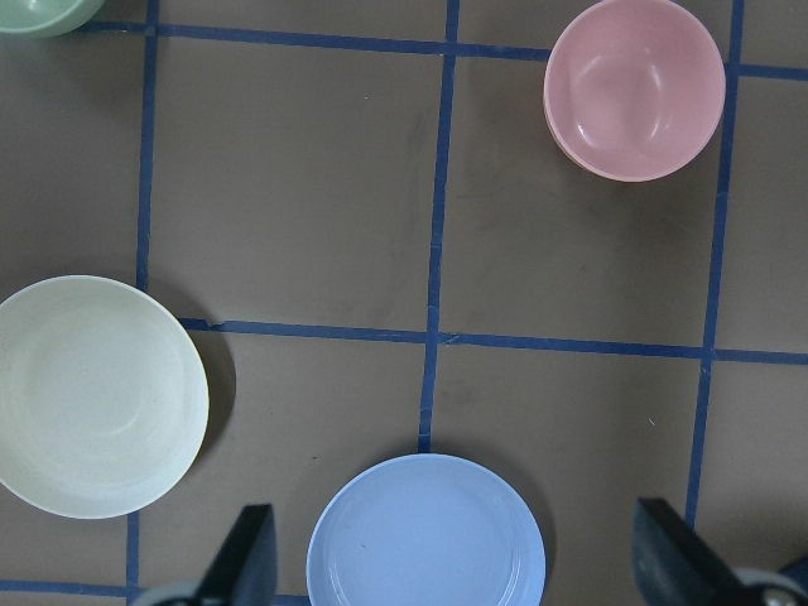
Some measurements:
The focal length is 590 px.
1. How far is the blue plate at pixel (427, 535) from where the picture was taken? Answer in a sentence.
Along the camera's viewing axis, the blue plate at pixel (427, 535) is 20.1 inches out.
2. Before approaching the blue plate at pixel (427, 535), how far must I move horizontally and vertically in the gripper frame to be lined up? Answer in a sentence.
The sideways and vertical offset from the gripper's axis to the blue plate at pixel (427, 535) is 0.2 inches right and 7.2 inches down.
